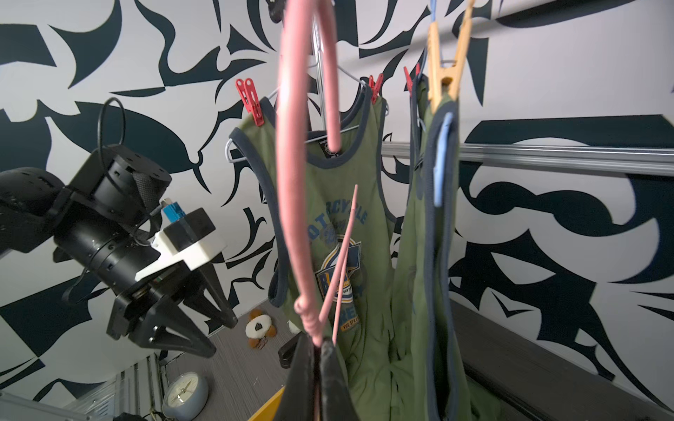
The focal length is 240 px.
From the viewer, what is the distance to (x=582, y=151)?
0.391 meters

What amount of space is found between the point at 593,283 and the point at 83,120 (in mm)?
1051

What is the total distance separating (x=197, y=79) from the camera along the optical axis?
1.910 feet

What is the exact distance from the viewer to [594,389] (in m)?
0.449

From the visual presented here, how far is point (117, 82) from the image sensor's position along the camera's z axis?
19.56 inches

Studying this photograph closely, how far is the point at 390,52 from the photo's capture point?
23.29 inches

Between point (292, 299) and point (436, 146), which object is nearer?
point (436, 146)

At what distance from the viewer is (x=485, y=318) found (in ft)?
2.005

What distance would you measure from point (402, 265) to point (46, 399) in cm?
88.1

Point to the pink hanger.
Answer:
[286,182]

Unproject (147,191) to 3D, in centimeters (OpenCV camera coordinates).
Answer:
(-19.5, -2.2, 26.1)

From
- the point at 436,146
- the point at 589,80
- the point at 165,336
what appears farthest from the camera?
the point at 589,80

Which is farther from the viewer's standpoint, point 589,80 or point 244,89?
point 589,80

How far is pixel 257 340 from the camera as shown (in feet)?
2.151

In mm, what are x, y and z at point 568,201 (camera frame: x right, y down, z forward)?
(455, -19, 439)

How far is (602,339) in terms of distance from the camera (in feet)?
1.532

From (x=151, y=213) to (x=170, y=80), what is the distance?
43.2 cm

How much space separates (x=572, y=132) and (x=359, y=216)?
391mm
